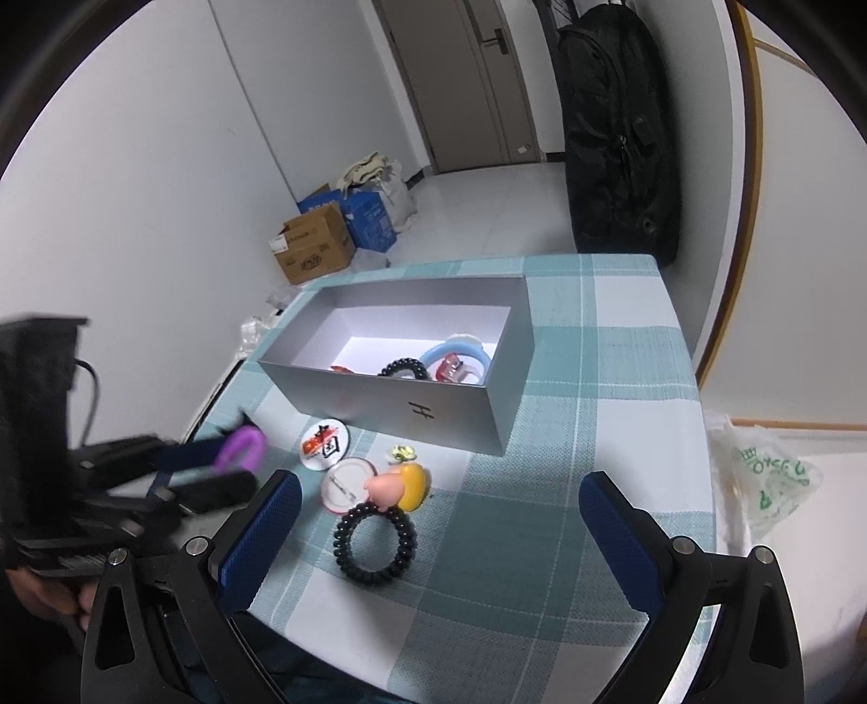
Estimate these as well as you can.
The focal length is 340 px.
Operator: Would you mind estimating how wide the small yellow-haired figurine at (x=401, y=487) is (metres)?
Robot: 0.03m
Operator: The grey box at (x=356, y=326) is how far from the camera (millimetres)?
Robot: Around 307mm.
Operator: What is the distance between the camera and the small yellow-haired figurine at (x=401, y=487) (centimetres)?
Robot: Approximately 18cm.
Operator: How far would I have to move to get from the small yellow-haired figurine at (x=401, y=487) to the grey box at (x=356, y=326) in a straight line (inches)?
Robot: roughly 7in
